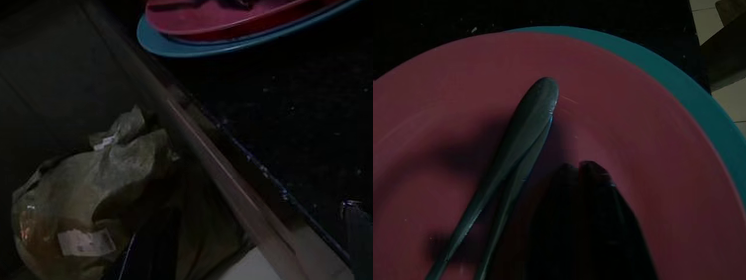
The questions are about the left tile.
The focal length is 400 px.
**Estimate depth: the green bag located at <105, 193>.**
90.4cm.

**Next, the distance between the spot at pixel <289, 72> and the green bag located at <105, 193>.**
75.0cm.

**Depth-wise, the spot at pixel <21, 76> or the spot at pixel <302, 68>: which comes first?**
The spot at pixel <302, 68>.

**From the spot at pixel <269, 73>, how far is the spot at pixel <15, 18>?**
99.4cm.

**Give the 3D distance separating the spot at pixel <51, 7> and the spot at pixel <21, 76>.**
20.1cm.

**How far is the spot at pixel <116, 174> to the spot at pixel <302, 68>?**
75.7cm.

**What is the distance between the camera and the spot at pixel <15, 18>?**
105.3cm.

